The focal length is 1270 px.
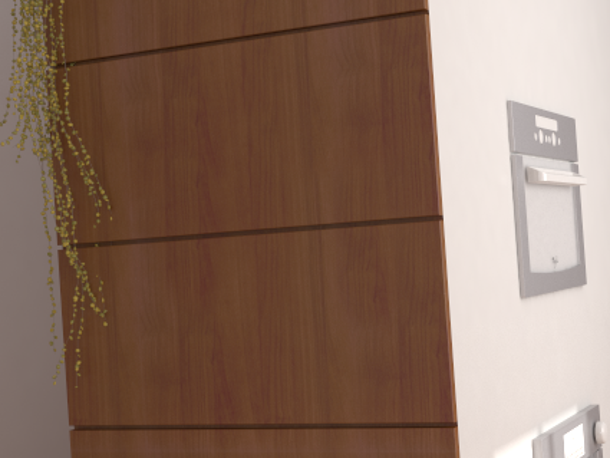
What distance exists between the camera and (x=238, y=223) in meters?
2.64

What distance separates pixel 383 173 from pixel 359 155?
0.06 metres

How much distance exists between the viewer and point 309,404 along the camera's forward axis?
2574 millimetres

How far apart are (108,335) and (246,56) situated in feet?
2.23

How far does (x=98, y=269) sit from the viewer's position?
110 inches

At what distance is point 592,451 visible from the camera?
3.32m

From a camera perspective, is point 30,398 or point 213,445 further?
point 30,398

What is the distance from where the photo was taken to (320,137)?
101 inches

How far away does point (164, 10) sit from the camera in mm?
2711

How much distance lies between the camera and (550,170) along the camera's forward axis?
3.17 metres

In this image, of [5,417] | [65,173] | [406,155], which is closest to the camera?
[406,155]

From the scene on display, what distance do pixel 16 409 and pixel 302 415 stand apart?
3249mm

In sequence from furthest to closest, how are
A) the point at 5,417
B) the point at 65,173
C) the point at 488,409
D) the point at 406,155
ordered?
the point at 5,417, the point at 65,173, the point at 488,409, the point at 406,155

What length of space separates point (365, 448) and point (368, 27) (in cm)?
83

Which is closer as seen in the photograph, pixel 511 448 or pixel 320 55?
pixel 320 55

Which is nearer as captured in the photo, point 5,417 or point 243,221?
point 243,221

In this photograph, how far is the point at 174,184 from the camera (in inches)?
107

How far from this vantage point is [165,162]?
271cm

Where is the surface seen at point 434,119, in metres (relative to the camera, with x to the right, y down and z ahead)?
(0.25, -0.21, 2.46)

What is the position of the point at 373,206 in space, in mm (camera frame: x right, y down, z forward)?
(136, -45, 2508)

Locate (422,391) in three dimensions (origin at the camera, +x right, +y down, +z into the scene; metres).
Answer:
(0.23, 0.32, 2.47)

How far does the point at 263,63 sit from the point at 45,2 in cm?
57

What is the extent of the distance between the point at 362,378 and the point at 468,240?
0.36 metres
